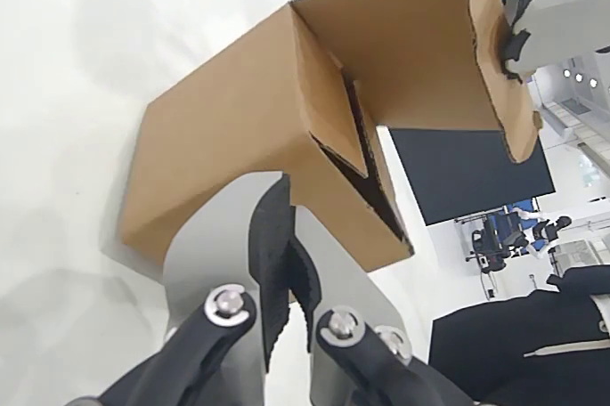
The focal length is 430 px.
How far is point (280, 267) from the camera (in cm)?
11.0
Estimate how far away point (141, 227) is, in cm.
15.6
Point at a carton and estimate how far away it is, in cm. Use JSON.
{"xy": [407, 46], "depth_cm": 16.5}
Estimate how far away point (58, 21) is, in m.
0.172
